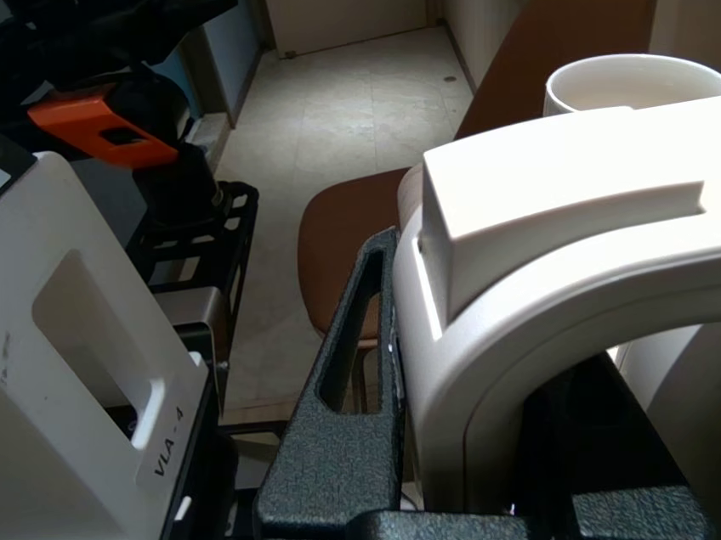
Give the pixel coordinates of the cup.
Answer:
(634, 80)

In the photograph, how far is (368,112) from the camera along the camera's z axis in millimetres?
2709

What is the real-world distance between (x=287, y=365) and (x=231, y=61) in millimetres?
2078

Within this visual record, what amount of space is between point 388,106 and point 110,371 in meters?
2.478

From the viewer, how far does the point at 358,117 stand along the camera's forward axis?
2672 millimetres

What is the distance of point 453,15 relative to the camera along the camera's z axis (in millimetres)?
3083

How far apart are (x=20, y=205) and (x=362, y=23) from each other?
3711mm

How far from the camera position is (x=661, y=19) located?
0.398 metres

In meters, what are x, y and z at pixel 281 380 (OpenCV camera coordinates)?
(-0.191, 0.276, 1.387)

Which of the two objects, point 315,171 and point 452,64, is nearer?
point 315,171

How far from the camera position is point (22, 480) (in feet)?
1.132

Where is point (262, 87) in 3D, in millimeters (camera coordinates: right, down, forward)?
(-566, -1089, 3301)

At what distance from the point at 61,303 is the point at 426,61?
312.7 centimetres

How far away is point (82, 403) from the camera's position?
355mm

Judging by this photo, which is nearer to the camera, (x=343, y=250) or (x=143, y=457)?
(x=143, y=457)

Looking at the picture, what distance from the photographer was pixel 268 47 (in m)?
3.753

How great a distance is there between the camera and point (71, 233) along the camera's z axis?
36.8 centimetres
